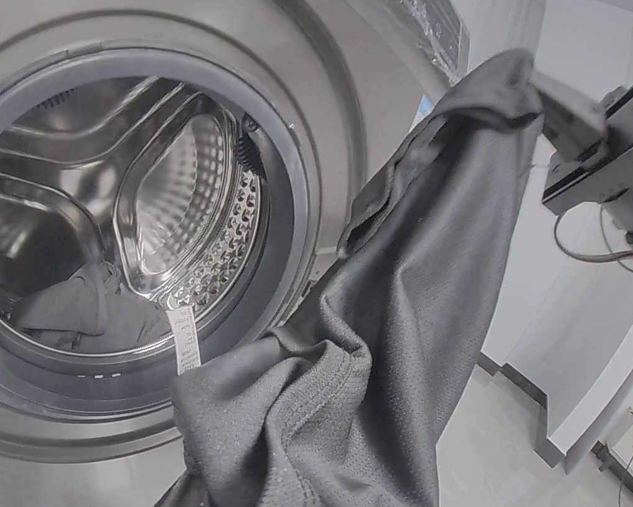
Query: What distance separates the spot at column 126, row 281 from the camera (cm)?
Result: 50 cm
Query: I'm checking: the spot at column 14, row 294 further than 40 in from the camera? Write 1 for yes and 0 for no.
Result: 0
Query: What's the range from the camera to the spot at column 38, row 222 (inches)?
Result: 14 in
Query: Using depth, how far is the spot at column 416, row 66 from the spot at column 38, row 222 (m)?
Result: 0.53 m
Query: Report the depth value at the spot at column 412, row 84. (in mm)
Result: 332 mm
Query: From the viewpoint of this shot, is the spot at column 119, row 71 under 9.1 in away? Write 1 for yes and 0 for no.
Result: 1
